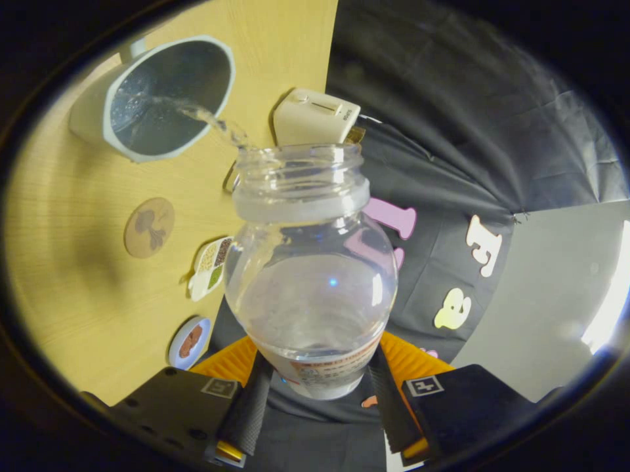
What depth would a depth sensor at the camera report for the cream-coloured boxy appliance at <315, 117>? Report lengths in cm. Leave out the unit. 35.0
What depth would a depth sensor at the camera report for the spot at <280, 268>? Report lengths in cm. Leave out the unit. 6.6
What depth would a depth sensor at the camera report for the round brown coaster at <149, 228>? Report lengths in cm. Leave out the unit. 19.6
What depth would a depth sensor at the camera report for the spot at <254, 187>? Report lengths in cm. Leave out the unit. 6.3
